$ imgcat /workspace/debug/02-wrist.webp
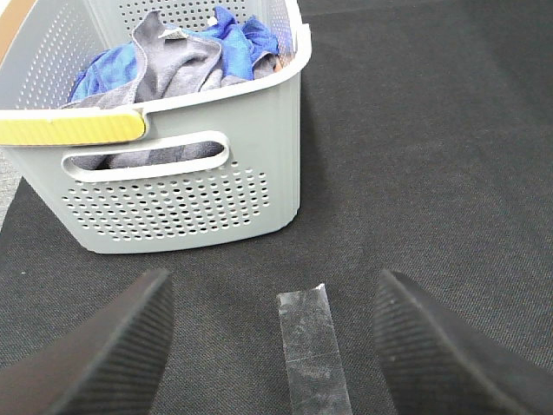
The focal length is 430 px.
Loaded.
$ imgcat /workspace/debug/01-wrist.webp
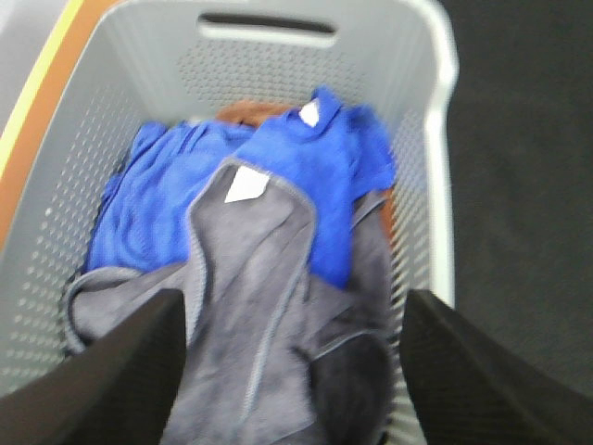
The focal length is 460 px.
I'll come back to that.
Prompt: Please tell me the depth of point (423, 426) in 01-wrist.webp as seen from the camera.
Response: I'd say 10.6 cm.

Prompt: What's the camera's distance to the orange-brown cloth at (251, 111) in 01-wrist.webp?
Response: I'd estimate 45.5 cm.

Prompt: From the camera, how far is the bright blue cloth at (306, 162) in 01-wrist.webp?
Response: Maybe 39.2 cm.

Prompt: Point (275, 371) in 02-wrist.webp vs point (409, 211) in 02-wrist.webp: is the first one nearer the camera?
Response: yep

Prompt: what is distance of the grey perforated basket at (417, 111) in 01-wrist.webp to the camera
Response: It's roughly 33.9 cm from the lens.

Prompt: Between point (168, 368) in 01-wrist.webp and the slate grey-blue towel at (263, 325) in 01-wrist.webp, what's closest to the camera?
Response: The nearer one is point (168, 368) in 01-wrist.webp.

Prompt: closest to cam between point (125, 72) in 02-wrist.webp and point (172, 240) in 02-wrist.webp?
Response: Point (172, 240) in 02-wrist.webp.

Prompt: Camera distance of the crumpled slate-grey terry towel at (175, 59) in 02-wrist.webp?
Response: 45.6 cm, roughly.

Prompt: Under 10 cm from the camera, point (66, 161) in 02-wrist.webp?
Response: nope

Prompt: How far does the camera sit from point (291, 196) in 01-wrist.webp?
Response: Looks like 35.8 cm.

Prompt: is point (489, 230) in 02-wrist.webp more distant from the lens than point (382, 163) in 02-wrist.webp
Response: nope

